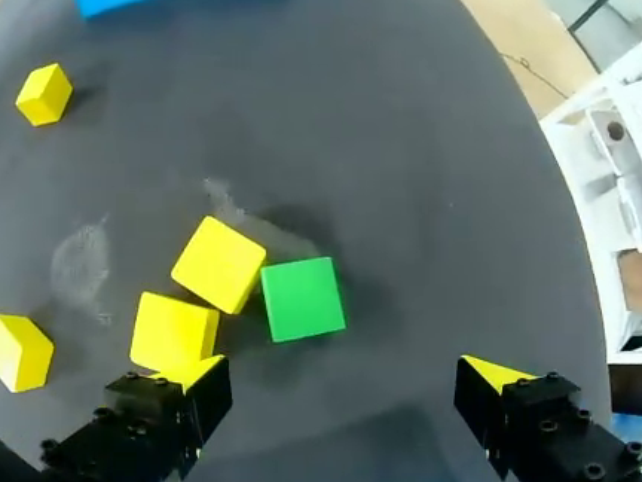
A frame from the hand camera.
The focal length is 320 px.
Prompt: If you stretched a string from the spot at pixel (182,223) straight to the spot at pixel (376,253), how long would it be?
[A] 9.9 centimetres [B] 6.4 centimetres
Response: [A] 9.9 centimetres

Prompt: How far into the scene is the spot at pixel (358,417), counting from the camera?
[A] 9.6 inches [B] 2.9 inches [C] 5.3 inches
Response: [C] 5.3 inches

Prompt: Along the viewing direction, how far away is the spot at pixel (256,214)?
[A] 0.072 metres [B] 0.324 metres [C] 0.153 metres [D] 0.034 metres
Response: [C] 0.153 metres

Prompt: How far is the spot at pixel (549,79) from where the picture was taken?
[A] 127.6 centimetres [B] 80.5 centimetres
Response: [A] 127.6 centimetres

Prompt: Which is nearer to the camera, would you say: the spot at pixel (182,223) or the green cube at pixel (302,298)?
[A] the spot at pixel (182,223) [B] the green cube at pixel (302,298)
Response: [B] the green cube at pixel (302,298)

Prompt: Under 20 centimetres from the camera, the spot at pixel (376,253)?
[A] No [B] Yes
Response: [B] Yes

